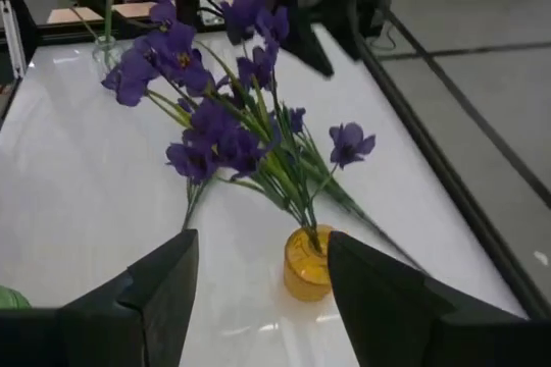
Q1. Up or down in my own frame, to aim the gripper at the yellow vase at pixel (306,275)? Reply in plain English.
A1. To aim directly at the yellow vase at pixel (306,275), the end effector must shift, in its own frame, down.

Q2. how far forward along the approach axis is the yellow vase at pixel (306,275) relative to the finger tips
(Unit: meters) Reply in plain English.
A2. The forward distance from the fingertips along the gripper's pointing direction to the yellow vase at pixel (306,275) is 0.193 m.

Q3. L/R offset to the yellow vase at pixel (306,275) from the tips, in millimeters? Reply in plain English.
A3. The left/right gap between the gripper fingers and the yellow vase at pixel (306,275) measures 64 mm right.

